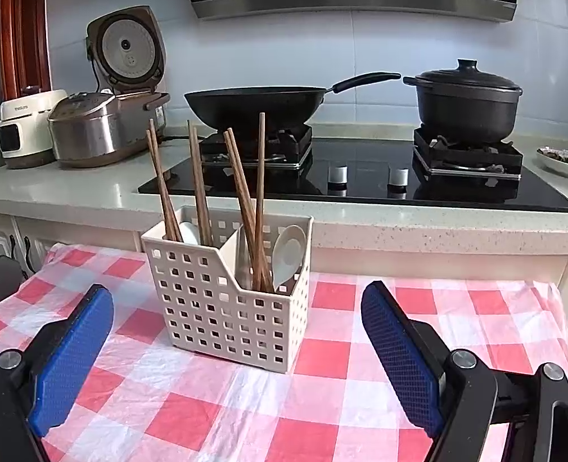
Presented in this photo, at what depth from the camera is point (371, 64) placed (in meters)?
0.891

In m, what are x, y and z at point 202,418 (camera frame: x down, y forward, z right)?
(0.181, 0.291, -0.071)

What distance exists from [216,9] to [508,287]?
3.082 feet

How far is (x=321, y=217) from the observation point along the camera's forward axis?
0.480 metres

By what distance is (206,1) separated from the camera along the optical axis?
783 mm

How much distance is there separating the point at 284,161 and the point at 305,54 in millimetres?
438

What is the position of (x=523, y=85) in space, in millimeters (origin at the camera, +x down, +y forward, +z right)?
(-410, 812, 758)

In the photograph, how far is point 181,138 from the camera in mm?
1006

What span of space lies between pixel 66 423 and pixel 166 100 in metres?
0.902

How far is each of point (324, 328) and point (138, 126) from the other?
720mm

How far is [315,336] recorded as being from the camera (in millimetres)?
400

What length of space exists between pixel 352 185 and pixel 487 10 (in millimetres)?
672

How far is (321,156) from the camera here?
0.748 meters

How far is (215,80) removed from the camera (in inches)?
39.08

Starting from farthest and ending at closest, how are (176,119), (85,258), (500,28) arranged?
(176,119), (500,28), (85,258)

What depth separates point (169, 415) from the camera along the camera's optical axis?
11.51 inches

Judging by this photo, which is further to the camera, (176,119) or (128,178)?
(176,119)

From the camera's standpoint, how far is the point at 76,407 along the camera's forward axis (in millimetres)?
280

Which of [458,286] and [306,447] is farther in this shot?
[458,286]

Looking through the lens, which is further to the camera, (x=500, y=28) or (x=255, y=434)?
(x=500, y=28)

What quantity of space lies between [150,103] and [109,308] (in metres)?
0.872

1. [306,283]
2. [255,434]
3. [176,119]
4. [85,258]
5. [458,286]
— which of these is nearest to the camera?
[255,434]

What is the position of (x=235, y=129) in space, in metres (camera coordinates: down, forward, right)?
(-0.206, 0.678, -0.095)
